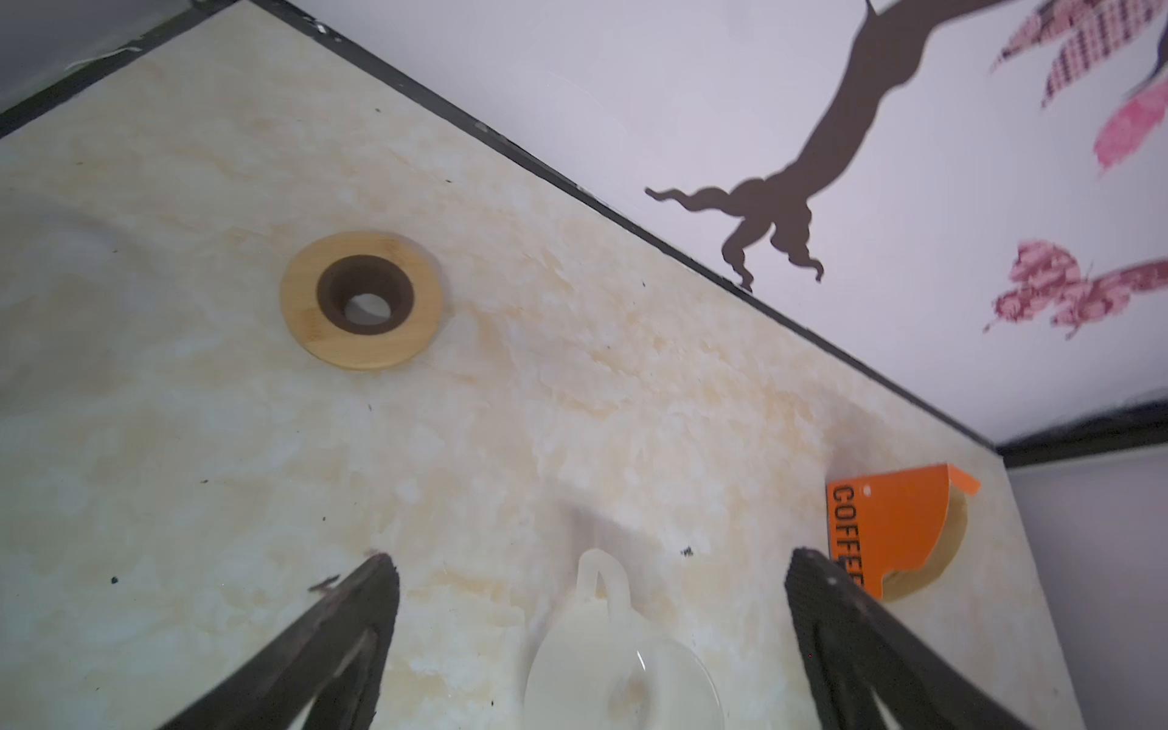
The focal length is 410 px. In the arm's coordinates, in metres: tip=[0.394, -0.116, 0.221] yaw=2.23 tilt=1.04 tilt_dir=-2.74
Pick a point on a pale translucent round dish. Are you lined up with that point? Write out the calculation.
Pale translucent round dish: pixel (614, 675)
Spot straight below the gripper: (455, 594)
Offset right in the picture ≈ 0.113 m
Offset up in the picture ≈ -0.047 m
Picture right, in the arm's axes = (cos(yaw), sin(yaw)) = (cos(2.23), sin(2.23)) = (-0.612, 0.790)
Picture up, in the arm's axes = (-sin(yaw), cos(yaw)) = (-0.790, -0.612)
Move = offset right × picture right + offset up × picture up = 0.113 × (-0.612, 0.790) + (-0.047) × (-0.790, -0.612) = (-0.032, 0.118) m
Target = tip + move = (0.394, -0.116) + (-0.032, 0.118) = (0.362, 0.002) m
Distance to move = √((-0.032)² + 0.118²) = 0.122 m
Lined up (within 0.02 m)? 0.122 ≥ 0.02, so no
